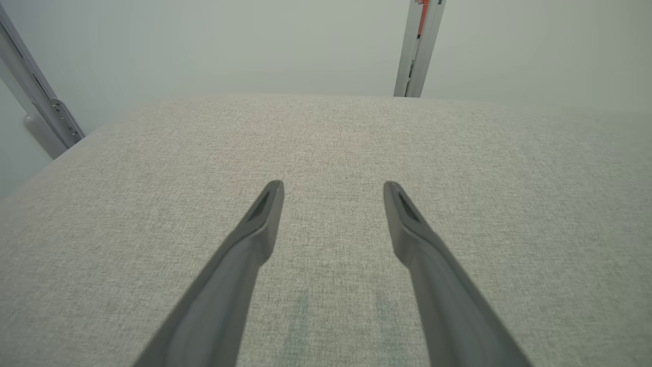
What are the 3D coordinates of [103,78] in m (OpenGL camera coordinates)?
(-0.615, 0.259, -0.650)

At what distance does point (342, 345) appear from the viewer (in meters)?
0.134

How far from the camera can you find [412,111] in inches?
13.43

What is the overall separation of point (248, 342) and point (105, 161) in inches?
9.88

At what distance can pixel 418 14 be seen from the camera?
56.1 centimetres

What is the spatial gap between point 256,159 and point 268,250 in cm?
17.6

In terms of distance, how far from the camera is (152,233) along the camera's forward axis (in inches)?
7.20

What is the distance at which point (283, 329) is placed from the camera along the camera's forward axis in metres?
0.139

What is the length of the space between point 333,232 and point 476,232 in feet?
0.353

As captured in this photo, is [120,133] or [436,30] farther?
[436,30]

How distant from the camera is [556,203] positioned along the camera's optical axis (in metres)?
0.207

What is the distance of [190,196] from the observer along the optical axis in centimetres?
21.0

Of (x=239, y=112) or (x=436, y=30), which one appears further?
(x=436, y=30)

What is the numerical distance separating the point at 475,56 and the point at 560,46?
21.3 cm

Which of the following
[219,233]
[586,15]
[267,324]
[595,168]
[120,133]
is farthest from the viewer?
[586,15]

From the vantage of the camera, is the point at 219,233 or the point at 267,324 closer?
the point at 267,324

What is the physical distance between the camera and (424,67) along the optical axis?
0.639 m

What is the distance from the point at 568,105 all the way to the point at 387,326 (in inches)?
35.65

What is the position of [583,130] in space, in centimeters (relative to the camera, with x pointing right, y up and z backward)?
(33.5, 5.6, -31.2)

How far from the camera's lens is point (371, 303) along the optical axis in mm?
150

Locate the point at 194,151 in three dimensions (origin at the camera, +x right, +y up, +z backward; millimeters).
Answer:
(-141, 24, -260)

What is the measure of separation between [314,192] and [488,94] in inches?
27.24

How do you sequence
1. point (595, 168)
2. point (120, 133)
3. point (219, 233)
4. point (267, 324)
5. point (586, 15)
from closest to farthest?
1. point (267, 324)
2. point (219, 233)
3. point (595, 168)
4. point (120, 133)
5. point (586, 15)
